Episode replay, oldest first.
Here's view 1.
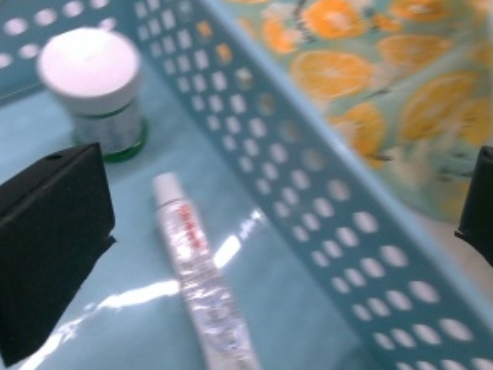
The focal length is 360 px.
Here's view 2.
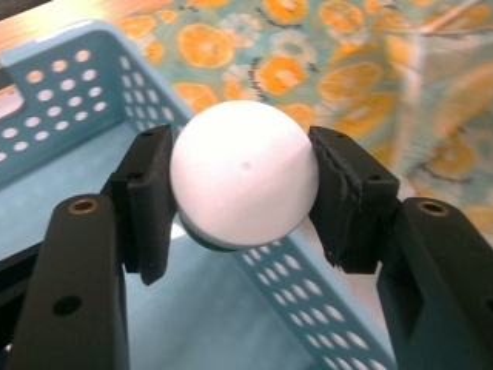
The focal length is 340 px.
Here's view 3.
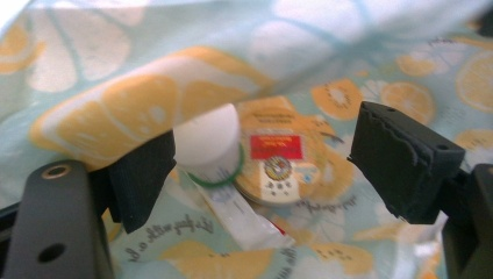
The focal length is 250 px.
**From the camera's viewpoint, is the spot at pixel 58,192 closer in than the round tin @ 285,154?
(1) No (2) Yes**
2

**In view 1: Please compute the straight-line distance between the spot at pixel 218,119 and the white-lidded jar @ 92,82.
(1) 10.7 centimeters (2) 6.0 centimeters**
2

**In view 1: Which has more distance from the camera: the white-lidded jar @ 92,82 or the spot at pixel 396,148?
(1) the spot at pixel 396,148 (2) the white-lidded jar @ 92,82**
1

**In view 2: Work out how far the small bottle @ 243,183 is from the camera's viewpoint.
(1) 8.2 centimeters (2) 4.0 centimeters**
1

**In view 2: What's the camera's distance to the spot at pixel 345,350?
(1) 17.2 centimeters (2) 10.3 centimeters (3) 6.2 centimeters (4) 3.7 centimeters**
1

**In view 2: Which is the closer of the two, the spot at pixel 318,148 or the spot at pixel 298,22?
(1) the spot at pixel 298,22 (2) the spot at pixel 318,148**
2

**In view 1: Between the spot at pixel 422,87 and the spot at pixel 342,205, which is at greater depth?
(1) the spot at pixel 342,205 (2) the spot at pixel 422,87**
2

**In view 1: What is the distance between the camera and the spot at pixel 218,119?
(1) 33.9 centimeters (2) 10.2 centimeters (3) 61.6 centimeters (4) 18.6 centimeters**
4

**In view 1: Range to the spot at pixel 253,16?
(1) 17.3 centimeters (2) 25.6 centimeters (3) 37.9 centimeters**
2

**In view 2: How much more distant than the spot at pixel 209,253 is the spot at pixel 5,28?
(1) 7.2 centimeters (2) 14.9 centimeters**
1

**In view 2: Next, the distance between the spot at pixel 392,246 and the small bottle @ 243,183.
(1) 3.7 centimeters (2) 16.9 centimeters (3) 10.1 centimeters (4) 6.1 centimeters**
1

